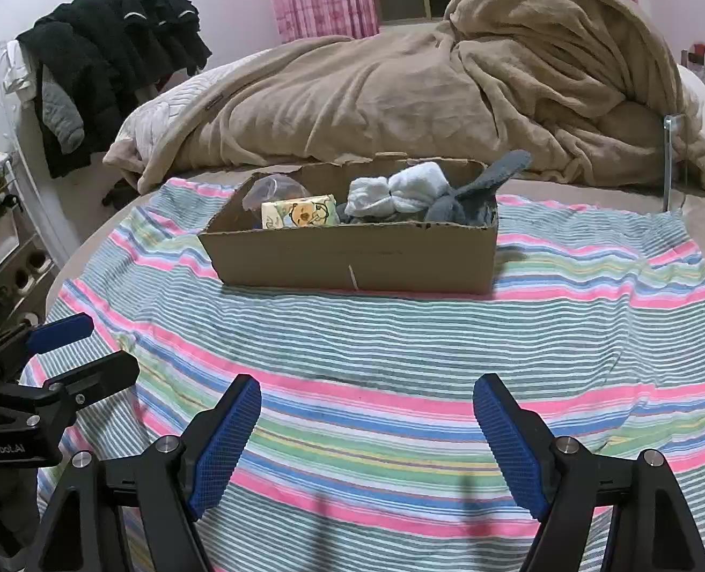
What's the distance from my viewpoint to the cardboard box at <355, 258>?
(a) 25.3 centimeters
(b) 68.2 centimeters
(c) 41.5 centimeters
(a) 25.3 centimeters
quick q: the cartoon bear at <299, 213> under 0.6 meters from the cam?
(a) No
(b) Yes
(b) Yes
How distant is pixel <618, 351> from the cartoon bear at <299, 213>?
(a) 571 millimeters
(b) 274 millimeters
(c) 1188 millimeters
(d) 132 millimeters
(b) 274 millimeters
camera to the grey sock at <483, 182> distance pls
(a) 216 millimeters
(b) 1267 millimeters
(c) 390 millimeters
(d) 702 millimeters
(a) 216 millimeters
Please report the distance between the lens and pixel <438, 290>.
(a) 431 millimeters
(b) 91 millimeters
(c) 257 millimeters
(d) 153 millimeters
(c) 257 millimeters
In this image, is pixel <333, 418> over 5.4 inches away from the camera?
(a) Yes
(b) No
(a) Yes
